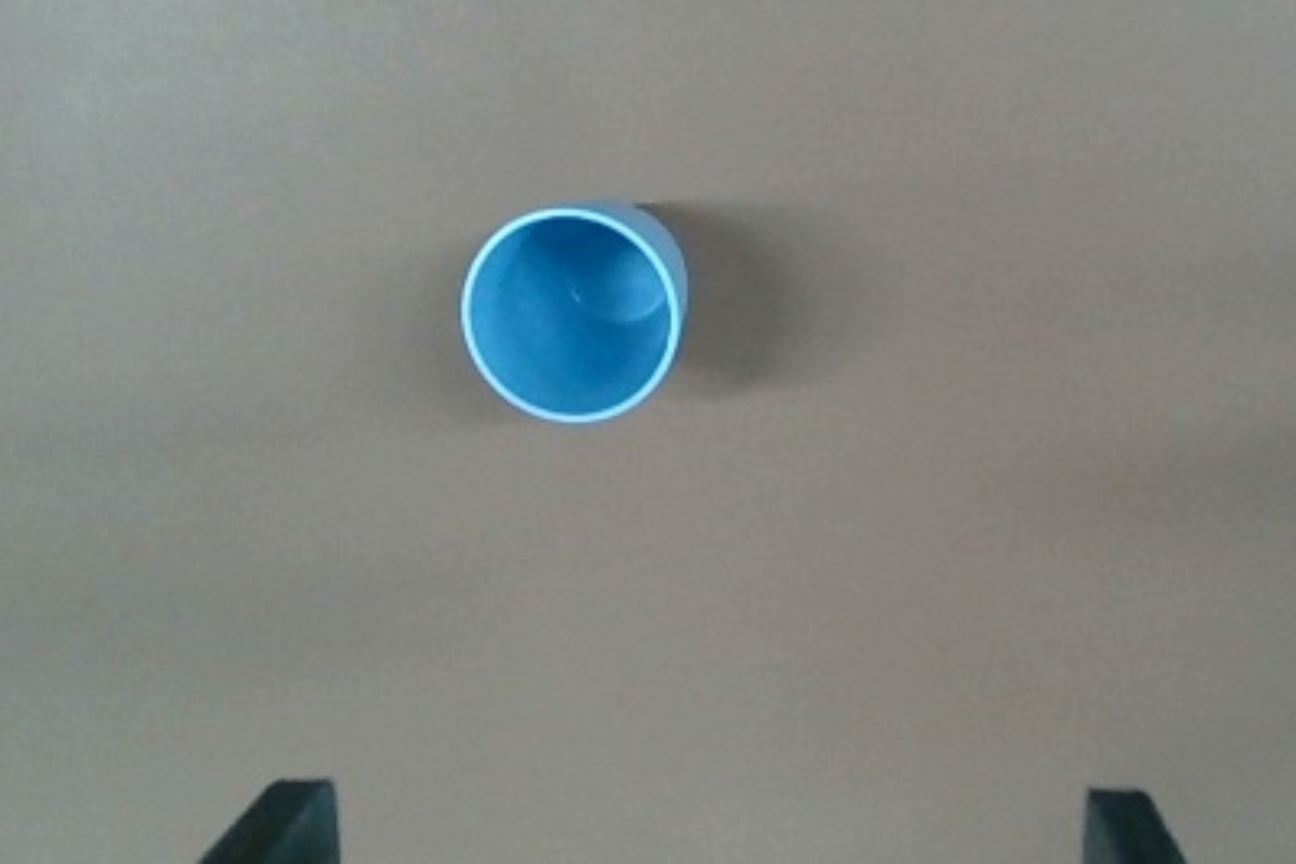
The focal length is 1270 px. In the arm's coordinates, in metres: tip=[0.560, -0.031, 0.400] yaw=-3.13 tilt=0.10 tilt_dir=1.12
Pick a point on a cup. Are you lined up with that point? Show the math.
Cup: pixel (577, 296)
Where the gripper would land: (815, 304)
Gap right in the image ≈ -0.105 m
Gap up in the image ≈ 0.005 m
Image right, in the arm's axes = (cos(yaw), sin(yaw)) = (cos(-3.13), sin(-3.13)) = (-1.000, -0.012)
Image up, in the arm's axes = (-sin(yaw), cos(yaw)) = (0.012, -1.000)
Move = gap right × image right + gap up × image up = -0.105 × (-1.000, -0.012) + 0.005 × (0.012, -1.000) = (0.105, -0.004) m
Target = tip + move = (0.560, -0.031) + (0.105, -0.004) = (0.665, -0.035) m
Length of the move = √(0.105² + (-0.004)²) = 0.105 m
Lined up (within 0.02 m)? 0.105 ≥ 0.02, so no
